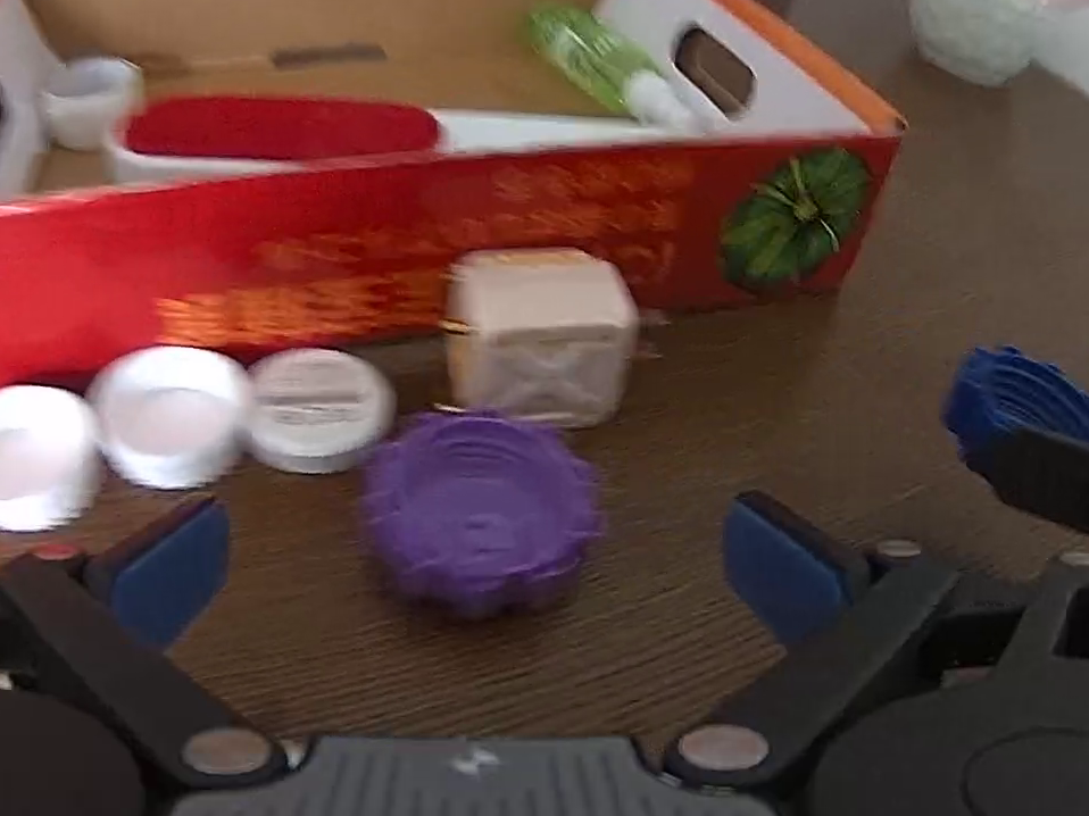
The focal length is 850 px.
Compared with the left side of the image, does the right side show more or less of the box located at (281,274)?
Answer: less
In standard image coordinates, is the x value of the box located at (281,274) less than half the image width?
Answer: yes
To set a cup down right next to the pale bowl located at (980,30), which side of the image should it go on, left or right?
Answer: right
In a depth map where nearer surfaces are rendered brighter, which of the green tube or the purple ribbed cap located at (482,516) would appear brighter?
Answer: the purple ribbed cap
With pixel rows counted downward from the top edge, which has the smaller row number, the purple ribbed cap located at (482,516) or the beige cube plug?
Answer: the beige cube plug
Does reaching the green tube with the camera take a longer move than reaching the purple ribbed cap located at (482,516)?
Answer: yes
